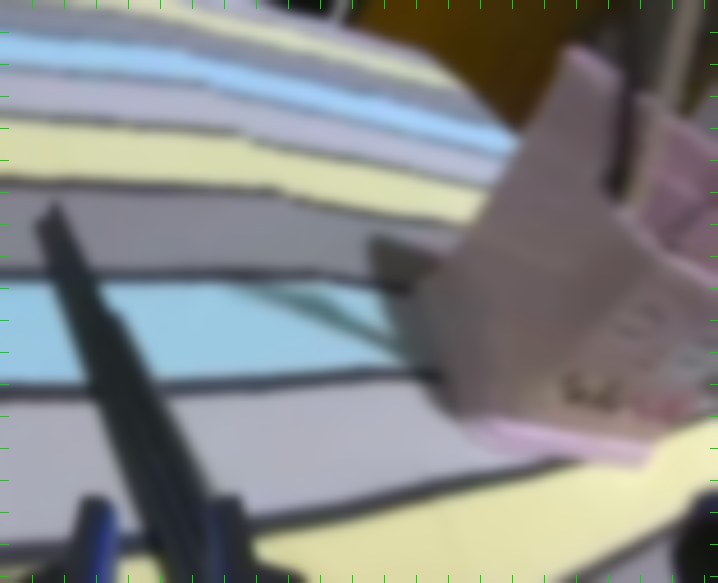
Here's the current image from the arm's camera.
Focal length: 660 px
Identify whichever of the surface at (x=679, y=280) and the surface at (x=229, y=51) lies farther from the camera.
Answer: the surface at (x=229, y=51)
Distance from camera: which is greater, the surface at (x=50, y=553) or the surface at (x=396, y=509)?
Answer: the surface at (x=396, y=509)
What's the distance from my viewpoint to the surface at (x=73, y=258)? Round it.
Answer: 22 centimeters
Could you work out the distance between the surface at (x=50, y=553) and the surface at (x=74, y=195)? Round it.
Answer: 15 centimeters
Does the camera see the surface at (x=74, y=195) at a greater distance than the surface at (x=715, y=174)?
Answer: no
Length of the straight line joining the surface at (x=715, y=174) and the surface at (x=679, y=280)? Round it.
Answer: 14 centimeters
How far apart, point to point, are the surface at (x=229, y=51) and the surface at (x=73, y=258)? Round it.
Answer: 26 centimeters
